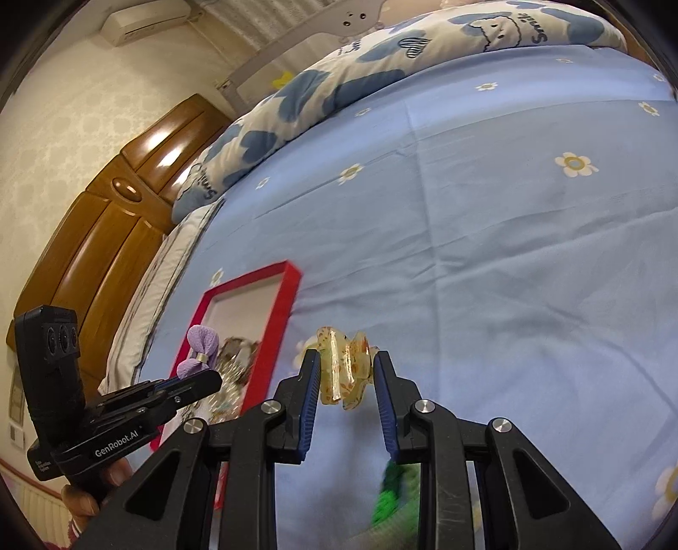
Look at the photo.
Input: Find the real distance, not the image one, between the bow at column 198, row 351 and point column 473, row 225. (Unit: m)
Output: 0.257 meters
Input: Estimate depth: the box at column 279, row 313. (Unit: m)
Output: 0.275 meters
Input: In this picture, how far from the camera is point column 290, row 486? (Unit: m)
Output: 0.164 meters
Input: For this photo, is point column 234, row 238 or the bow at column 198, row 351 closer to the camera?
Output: the bow at column 198, row 351
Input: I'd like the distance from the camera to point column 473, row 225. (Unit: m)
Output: 0.213 meters
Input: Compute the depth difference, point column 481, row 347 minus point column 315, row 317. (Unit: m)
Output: -0.106 meters
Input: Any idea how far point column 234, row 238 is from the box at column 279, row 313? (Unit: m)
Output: 0.341 meters
